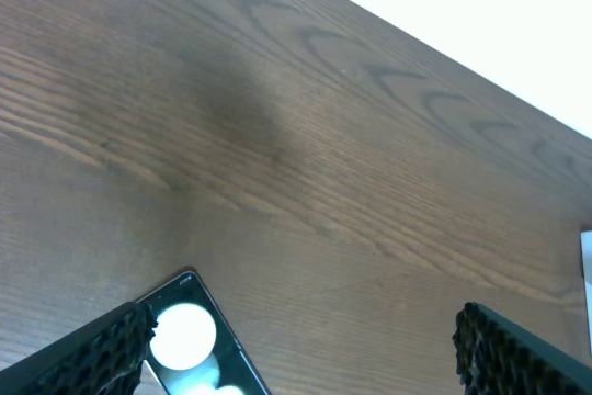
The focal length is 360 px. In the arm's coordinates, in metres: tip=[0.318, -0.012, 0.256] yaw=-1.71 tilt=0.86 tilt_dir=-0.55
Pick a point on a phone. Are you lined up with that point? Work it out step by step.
Phone: pixel (226, 374)
Where the gripper would land, going straight down: (182, 313)
Gap right in the picture ≈ 0.044 m
Gap up in the picture ≈ -0.053 m
Picture right, in the arm's axes = (cos(yaw), sin(yaw)) = (cos(-1.71), sin(-1.71)) = (-0.139, -0.990)
Picture up, in the arm's axes = (-sin(yaw), cos(yaw)) = (0.990, -0.139)
Move = gap right · picture right + gap up · picture up = 0.044 · (-0.139, -0.990) + (-0.053) · (0.990, -0.139) = (-0.059, -0.036) m
Target = tip + move = (0.318, -0.012) + (-0.059, -0.036) = (0.259, -0.048) m
Length of the move = √((-0.059)² + (-0.036)²) = 0.069 m
Lined up (within 0.02 m)? 0.069 ≥ 0.02, so no
